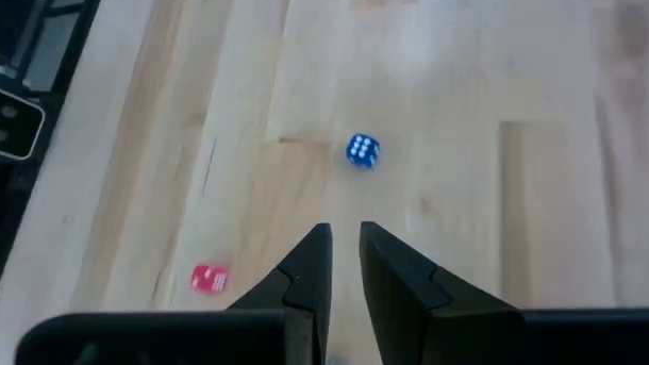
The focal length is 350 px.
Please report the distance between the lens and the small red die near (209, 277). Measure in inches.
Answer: 7.3
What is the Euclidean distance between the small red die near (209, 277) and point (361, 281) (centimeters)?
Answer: 8.1
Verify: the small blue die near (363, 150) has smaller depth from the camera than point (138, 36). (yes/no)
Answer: yes
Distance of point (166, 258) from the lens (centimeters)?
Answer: 20.8
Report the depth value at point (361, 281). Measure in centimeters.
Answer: 17.4
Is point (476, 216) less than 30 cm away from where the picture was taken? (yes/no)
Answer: yes
